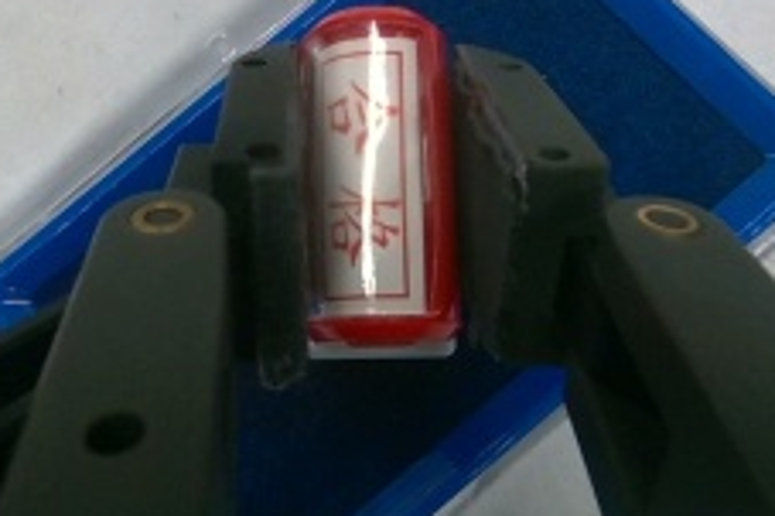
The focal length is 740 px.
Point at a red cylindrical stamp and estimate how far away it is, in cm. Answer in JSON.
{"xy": [370, 52], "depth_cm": 10.6}
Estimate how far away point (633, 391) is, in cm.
7.6
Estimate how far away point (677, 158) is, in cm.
12.7
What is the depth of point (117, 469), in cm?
5.1
